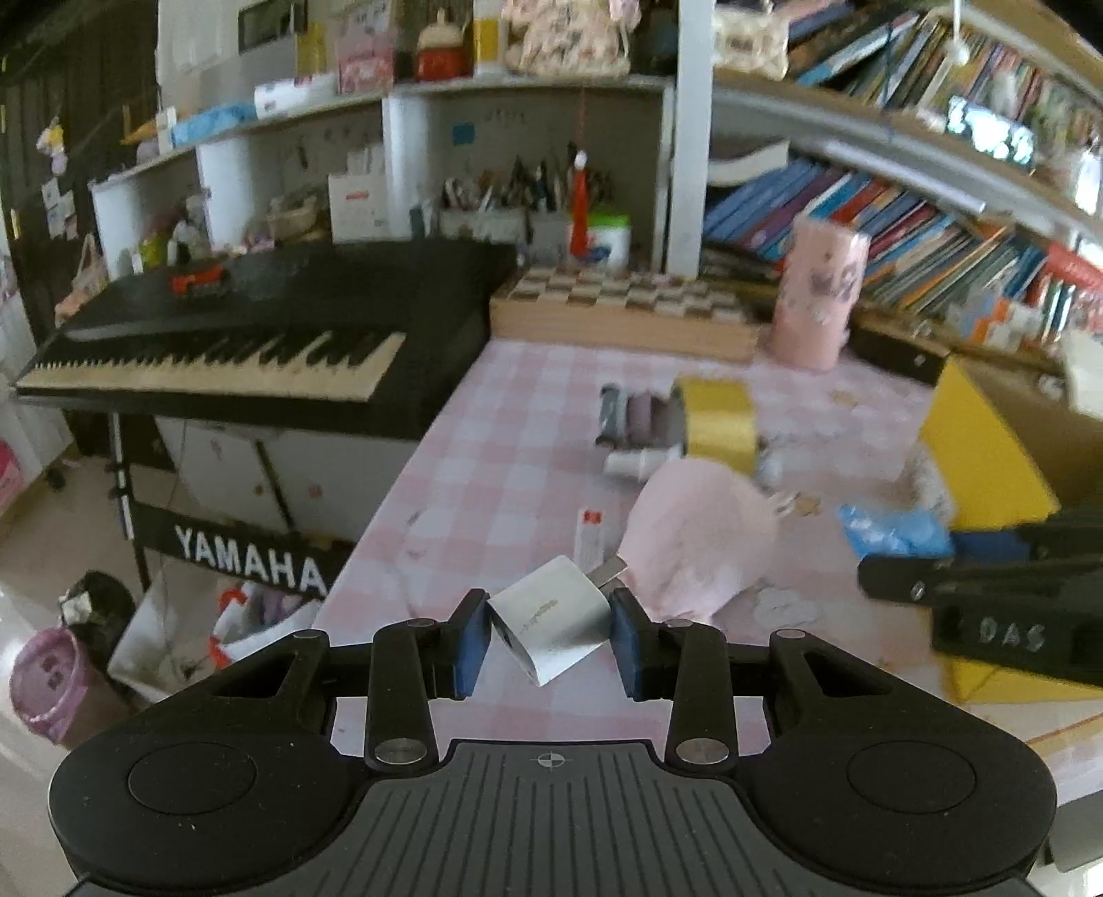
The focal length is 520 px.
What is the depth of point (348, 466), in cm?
101.0
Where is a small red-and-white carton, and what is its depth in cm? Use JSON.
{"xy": [591, 535], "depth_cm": 32.2}
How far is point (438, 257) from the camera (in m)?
0.616
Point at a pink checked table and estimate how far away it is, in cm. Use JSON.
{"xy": [524, 442], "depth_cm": 40.0}
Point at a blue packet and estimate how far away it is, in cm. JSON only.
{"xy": [890, 532], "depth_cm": 17.5}
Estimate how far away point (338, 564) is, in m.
0.808
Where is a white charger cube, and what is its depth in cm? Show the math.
Location: (552, 615)
Edges: (509, 647), (596, 586)
Apparent size = sqrt((596 - 509)**2 + (647 - 586)**2) = 106 px
True size ~ 2.9 cm
Depth = focal length * true size / apparent size = 520 * 2.9 / 106 = 14.2 cm
